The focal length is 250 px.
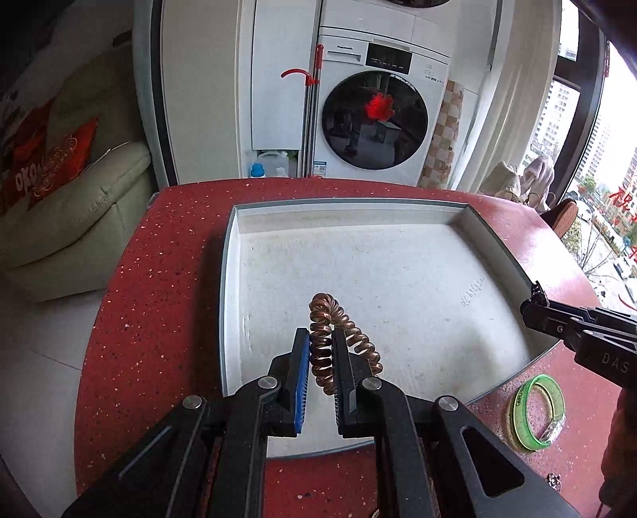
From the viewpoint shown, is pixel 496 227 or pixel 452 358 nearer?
pixel 452 358

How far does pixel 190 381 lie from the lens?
0.144 m

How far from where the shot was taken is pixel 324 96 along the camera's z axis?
81.8 centimetres

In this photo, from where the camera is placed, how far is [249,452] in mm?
46

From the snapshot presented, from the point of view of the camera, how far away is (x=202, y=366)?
15.3 centimetres

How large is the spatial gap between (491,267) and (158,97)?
0.961 metres

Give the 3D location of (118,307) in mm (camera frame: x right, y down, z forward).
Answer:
(-190, 33, 171)

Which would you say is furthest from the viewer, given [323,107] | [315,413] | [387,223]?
[323,107]

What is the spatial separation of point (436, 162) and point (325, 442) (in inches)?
53.48

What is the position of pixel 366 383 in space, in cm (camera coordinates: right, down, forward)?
(1.5, 3.6, 7.4)

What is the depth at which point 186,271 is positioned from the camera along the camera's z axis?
207 millimetres

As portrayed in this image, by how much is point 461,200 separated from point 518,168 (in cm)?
80.5

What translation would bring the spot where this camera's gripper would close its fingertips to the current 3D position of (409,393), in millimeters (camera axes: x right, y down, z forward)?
(61, 49, 18)

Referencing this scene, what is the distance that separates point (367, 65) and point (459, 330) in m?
1.029

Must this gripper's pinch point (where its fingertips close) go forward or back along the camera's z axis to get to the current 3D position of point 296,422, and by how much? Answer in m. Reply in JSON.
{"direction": "back", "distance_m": 0.067}

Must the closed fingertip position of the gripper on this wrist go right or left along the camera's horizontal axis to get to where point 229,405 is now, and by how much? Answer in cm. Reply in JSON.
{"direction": "left", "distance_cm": 3.0}

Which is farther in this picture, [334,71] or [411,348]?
[334,71]

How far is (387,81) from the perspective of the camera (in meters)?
0.767

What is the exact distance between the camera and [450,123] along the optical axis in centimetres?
95.1

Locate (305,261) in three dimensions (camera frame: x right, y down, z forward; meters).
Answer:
(-0.014, -0.010, 0.223)

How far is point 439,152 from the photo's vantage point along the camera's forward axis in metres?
1.072

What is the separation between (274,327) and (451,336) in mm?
145

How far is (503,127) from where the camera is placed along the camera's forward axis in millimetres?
723

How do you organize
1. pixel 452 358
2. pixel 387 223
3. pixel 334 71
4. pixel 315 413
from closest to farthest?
1. pixel 315 413
2. pixel 452 358
3. pixel 387 223
4. pixel 334 71

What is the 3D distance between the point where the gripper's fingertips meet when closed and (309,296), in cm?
7.1

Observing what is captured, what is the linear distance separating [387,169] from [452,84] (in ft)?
1.936
